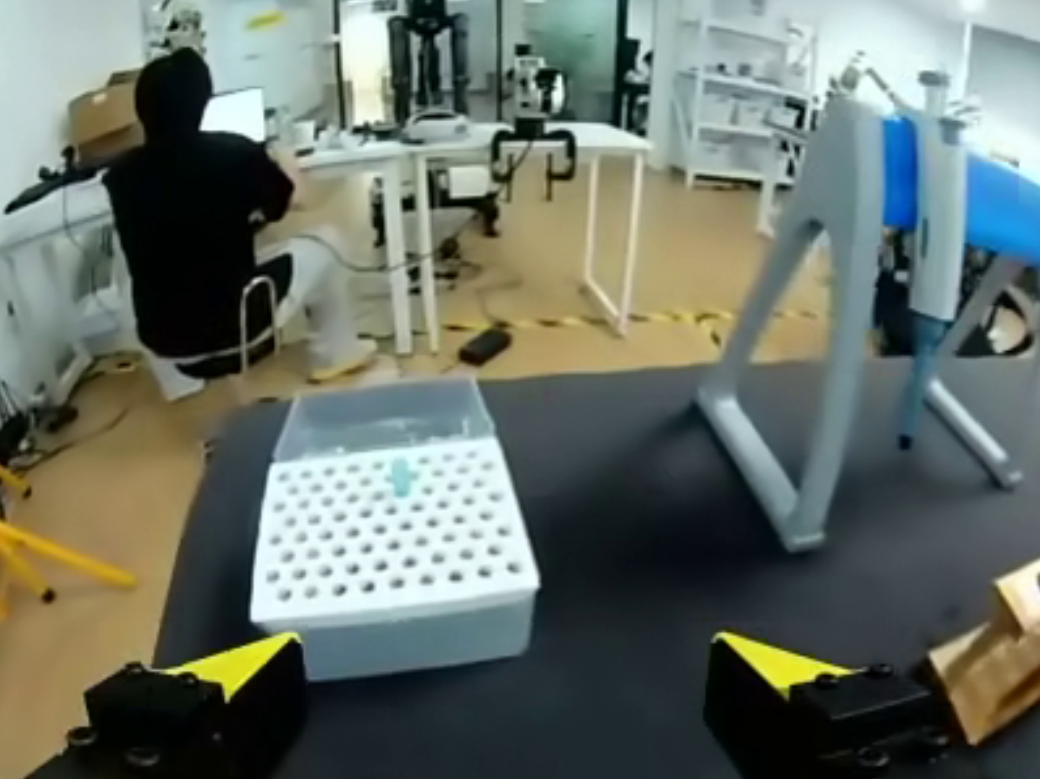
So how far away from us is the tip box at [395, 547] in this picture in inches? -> Depth: 10.0 inches.
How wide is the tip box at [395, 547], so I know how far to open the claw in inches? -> Best guess: 5.2 inches.
